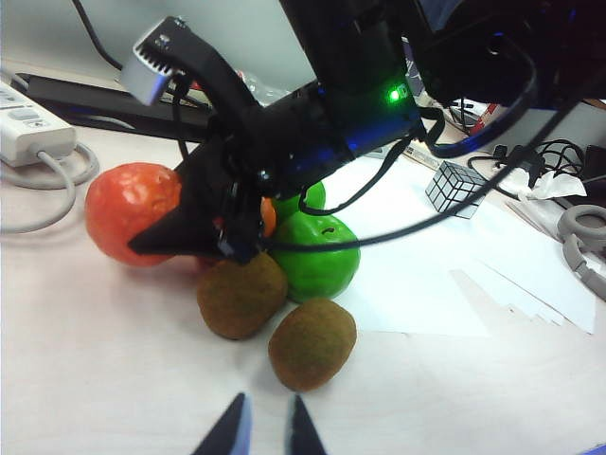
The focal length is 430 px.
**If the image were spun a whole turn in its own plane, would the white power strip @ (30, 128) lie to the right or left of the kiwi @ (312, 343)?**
Left.

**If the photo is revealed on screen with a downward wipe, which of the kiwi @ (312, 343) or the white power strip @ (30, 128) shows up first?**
The white power strip.

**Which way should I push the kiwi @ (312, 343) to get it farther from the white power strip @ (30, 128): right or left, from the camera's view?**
Right.

